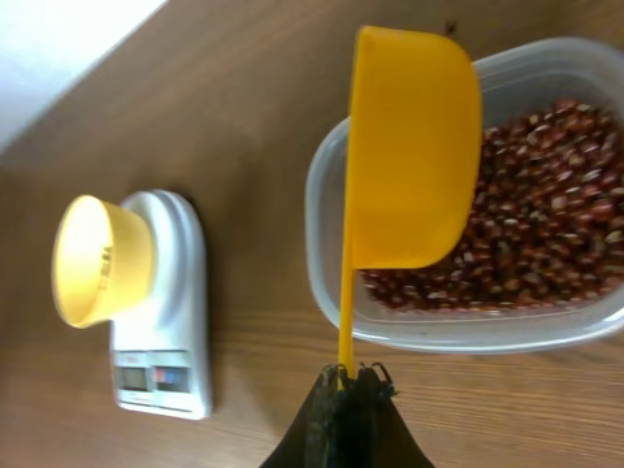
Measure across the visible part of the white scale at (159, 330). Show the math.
Actual size ≈ 21.5 cm
Edge pixels: (153, 191), (162, 413)
Apparent size = √((162 − 153)² + (413 − 191)²) = 222 px
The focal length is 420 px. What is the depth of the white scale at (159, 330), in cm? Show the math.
Distance from the camera = focal length × actual size / apparent size = 420 × 21.5 / 222 = 40.7 cm
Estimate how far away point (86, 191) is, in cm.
61.6
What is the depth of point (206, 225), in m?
0.418
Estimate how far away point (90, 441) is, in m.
0.521
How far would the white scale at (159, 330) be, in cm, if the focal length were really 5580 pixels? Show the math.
Distance from the camera = focal length × actual size / apparent size = 5580 × 21.5 / 222 = 540.4 cm
